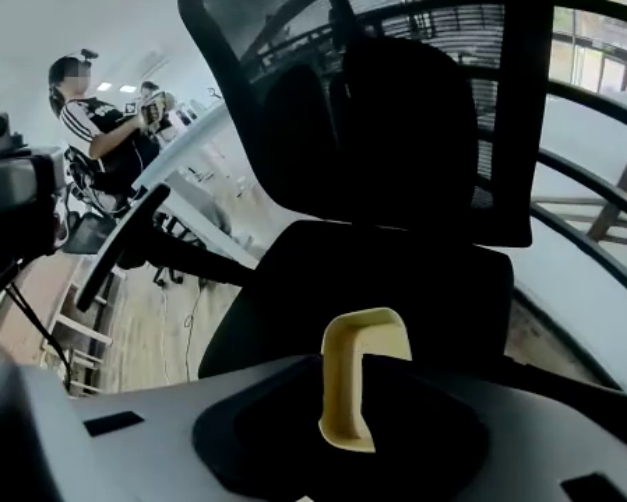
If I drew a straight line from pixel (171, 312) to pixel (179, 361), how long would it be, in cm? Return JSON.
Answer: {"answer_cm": 44.8}
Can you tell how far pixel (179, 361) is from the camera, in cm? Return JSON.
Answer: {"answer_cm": 118.3}
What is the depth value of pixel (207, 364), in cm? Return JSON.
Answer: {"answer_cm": 39.4}
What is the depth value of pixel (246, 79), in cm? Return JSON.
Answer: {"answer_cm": 28.2}
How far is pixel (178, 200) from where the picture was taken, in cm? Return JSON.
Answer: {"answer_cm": 76.9}
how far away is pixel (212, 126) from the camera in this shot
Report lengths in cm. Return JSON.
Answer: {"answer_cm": 66.6}
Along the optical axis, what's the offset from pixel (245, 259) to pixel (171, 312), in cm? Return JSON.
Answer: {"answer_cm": 40.3}
